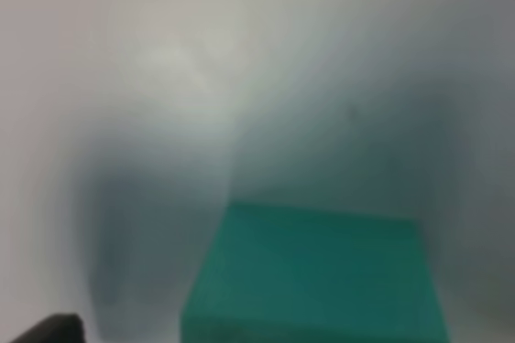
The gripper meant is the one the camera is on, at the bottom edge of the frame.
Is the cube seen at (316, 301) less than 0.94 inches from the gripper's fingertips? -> no
